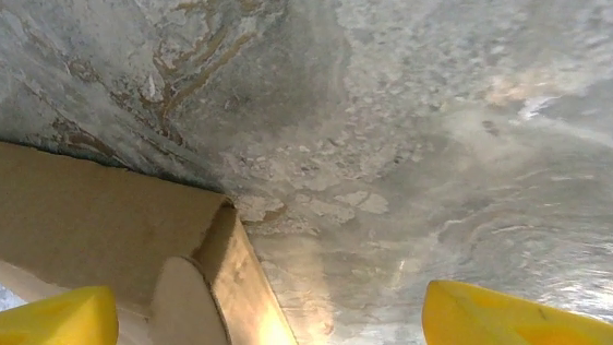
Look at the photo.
Check whether the paper box at (79, 207) sits less than 0.22 metres away from the jaw tips. (yes/no)
yes

